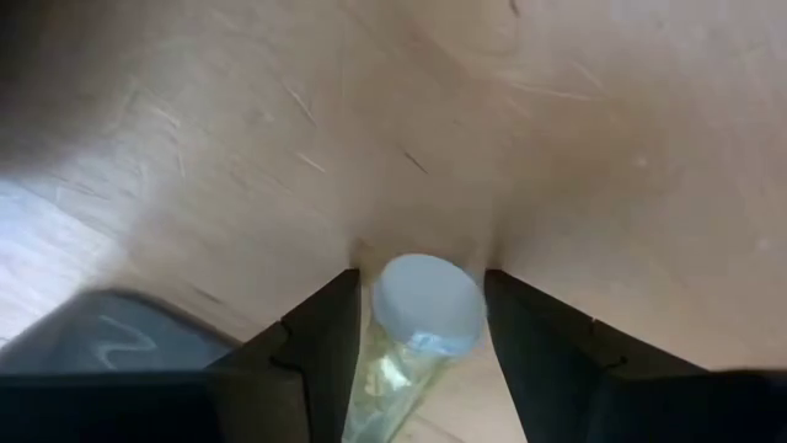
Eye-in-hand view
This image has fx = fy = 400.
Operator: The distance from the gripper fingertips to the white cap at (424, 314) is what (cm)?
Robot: 1.3cm
